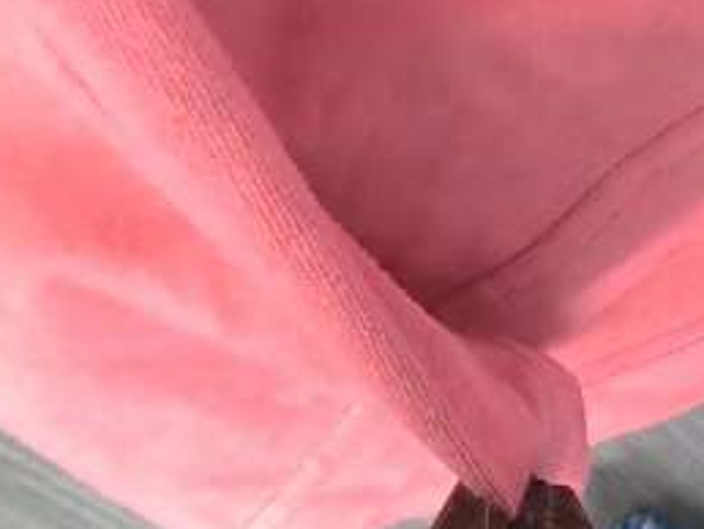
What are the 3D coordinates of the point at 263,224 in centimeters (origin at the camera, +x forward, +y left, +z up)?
(12.7, 1.0, 0.4)

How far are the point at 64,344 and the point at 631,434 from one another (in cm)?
10.0

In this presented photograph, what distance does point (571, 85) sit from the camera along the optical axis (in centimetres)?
14.2

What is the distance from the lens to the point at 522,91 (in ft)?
0.47

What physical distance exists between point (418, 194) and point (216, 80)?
1.66 inches

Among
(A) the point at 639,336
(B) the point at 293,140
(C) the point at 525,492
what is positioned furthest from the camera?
(A) the point at 639,336

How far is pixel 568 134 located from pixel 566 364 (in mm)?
47

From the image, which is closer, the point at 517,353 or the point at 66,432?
the point at 517,353

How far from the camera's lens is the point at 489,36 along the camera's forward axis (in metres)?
0.14

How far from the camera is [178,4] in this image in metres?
0.12

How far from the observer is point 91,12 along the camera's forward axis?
11.9cm

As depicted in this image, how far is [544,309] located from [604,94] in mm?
37

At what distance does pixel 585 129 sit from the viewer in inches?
5.74

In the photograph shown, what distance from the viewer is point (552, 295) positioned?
0.533ft

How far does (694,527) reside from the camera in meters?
0.21

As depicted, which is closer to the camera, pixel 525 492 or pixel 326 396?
pixel 525 492

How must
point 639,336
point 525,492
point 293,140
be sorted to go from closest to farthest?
point 525,492
point 293,140
point 639,336

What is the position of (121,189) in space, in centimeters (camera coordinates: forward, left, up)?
(16.1, 3.2, 1.0)

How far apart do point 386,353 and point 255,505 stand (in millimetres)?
81

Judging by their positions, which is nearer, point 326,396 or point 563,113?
point 563,113

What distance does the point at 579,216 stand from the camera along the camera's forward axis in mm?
154

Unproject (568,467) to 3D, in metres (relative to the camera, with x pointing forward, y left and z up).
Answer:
(0.150, -0.031, -0.029)
